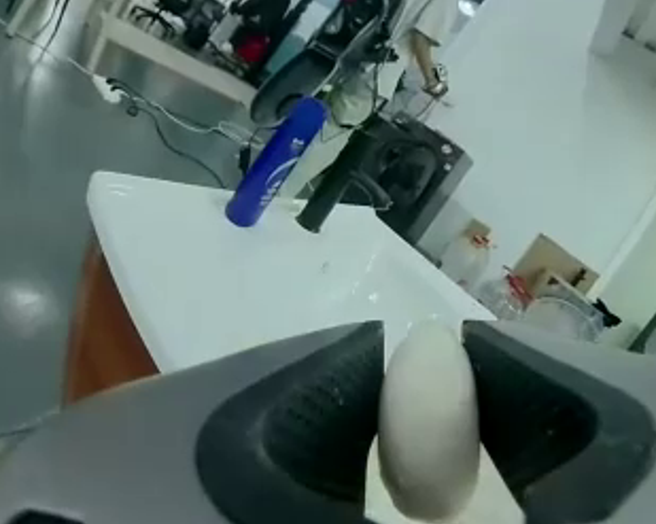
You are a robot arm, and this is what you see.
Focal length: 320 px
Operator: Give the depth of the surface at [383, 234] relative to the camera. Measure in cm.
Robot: 72.3
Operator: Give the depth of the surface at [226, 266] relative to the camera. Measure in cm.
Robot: 35.4
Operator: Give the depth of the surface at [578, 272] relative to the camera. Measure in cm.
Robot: 206.9
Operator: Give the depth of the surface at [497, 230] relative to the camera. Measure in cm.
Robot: 243.1
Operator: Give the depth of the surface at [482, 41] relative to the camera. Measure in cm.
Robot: 223.5
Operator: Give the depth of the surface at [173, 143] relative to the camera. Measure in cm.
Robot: 160.8
